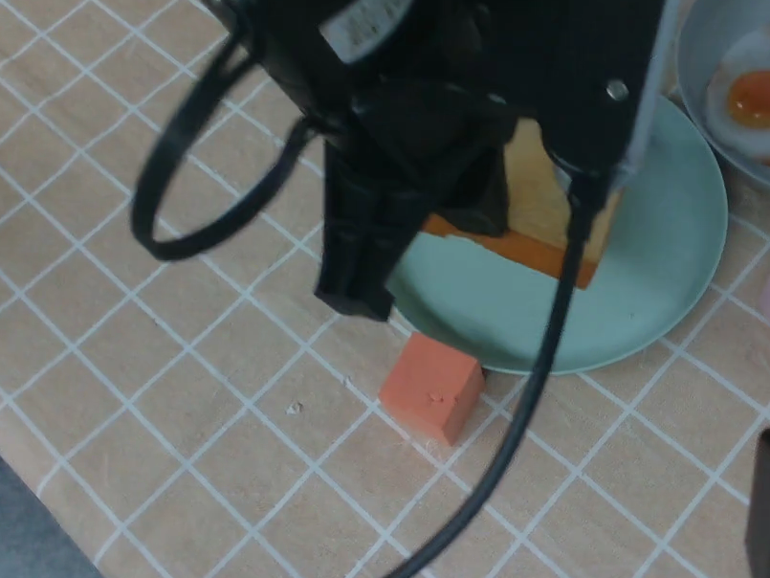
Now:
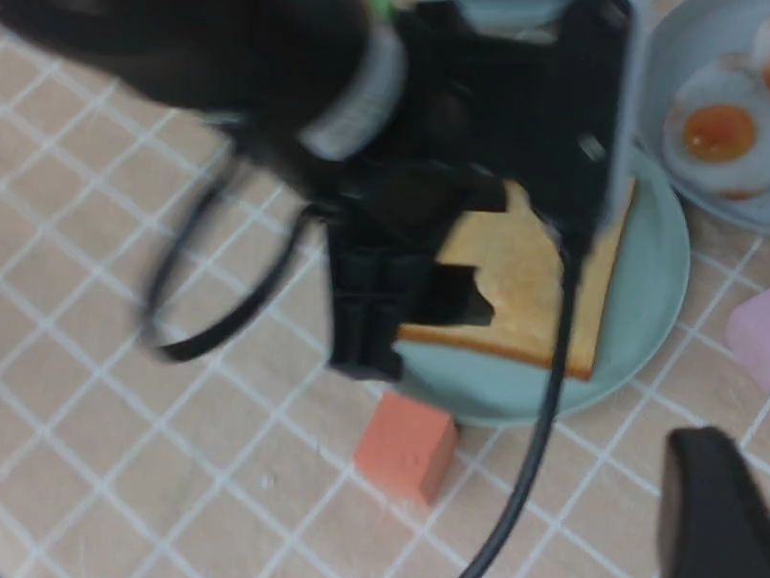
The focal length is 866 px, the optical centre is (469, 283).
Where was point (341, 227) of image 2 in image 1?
moved
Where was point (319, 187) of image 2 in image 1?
moved
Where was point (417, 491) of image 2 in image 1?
[440, 430]
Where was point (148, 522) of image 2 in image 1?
[173, 442]
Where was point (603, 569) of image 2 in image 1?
[621, 519]
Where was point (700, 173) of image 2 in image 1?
[742, 138]
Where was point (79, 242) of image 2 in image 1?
[117, 166]
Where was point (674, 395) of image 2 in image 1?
[703, 355]
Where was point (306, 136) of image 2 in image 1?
moved
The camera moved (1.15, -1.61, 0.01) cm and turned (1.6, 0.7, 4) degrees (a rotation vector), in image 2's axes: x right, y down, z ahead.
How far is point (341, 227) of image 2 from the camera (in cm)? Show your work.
Same point in image 1: it moved, so can't triangulate
Depth ~ 29.7 cm
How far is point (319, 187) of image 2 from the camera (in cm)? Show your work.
Same point in image 1: it moved, so can't triangulate
Depth ~ 27.8 cm
